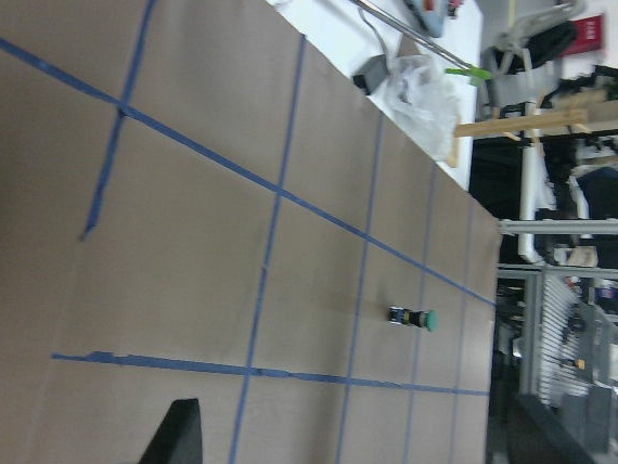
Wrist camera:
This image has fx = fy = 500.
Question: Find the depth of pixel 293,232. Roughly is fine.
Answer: 28 inches

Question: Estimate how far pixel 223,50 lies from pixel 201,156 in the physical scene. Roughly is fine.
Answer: 5 inches

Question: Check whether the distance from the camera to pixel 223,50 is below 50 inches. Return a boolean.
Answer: true

